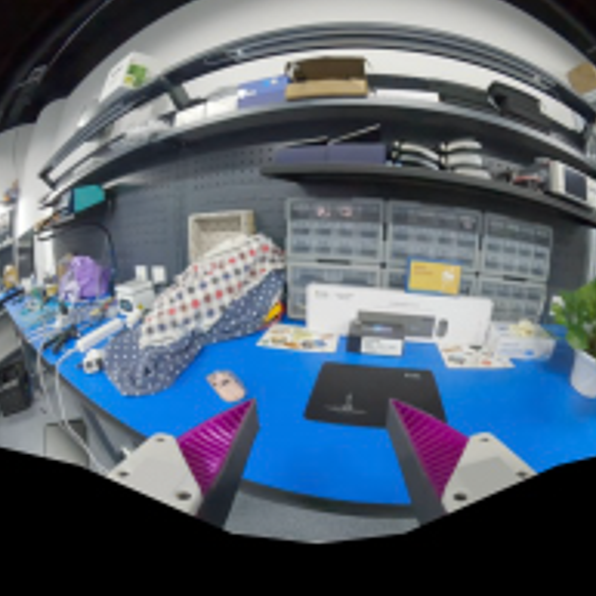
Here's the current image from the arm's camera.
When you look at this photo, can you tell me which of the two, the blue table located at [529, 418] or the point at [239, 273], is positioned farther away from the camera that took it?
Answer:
The point at [239, 273]
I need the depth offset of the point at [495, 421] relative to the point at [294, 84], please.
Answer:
-8.5 inches
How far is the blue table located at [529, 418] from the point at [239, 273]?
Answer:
32.1 inches
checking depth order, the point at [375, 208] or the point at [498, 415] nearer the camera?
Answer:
The point at [498, 415]
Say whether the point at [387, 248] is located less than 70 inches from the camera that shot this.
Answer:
Yes
